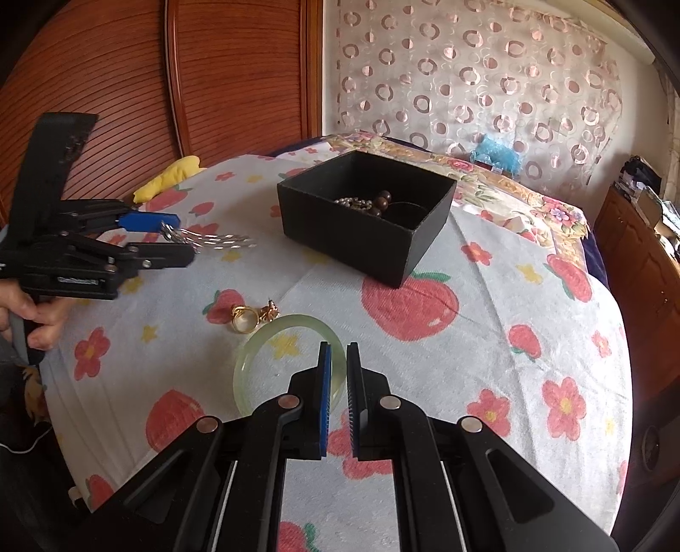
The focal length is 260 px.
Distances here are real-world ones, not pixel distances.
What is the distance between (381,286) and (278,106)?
1.164 metres

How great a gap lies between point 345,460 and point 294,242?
190 millimetres

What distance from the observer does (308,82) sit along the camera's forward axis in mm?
1012

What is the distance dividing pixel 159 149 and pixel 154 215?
749mm

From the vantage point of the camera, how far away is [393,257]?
0.184 meters

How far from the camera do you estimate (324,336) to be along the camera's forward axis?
0.141 metres

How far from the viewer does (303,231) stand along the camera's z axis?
0.226 m

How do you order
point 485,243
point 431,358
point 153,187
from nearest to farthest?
1. point 431,358
2. point 485,243
3. point 153,187

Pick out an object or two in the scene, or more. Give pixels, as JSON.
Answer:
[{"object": "silver chain", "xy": [353, 204]}, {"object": "pale green bangle", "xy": [272, 357]}, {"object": "gold ring", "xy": [245, 319]}, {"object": "wooden headboard", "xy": [128, 85]}]

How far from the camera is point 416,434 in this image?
0.201 feet

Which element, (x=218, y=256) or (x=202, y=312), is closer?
(x=202, y=312)

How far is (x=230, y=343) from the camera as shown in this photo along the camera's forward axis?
0.546ft

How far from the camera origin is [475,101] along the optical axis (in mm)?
1310

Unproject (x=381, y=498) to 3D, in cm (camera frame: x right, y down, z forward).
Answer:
(2.2, 11.0, 10.2)

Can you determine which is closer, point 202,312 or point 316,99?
point 202,312

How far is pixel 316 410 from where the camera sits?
7.6 centimetres

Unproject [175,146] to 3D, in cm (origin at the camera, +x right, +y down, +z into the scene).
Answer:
(-56.9, -48.8, 68.4)

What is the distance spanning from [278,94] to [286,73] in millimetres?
122
